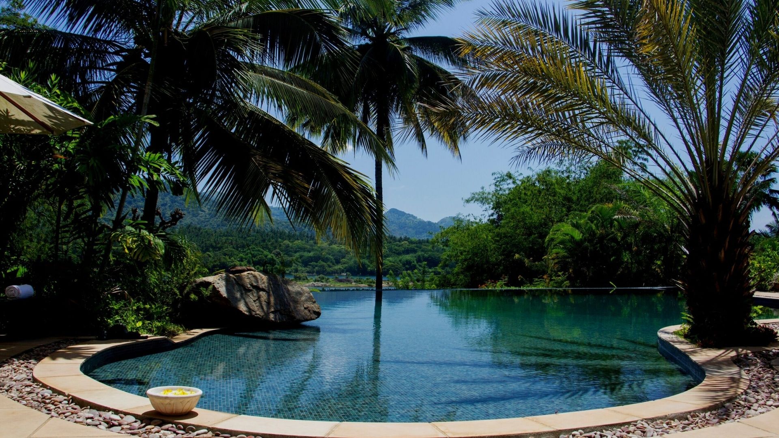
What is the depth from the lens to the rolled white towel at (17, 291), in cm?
583.6
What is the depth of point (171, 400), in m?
3.27
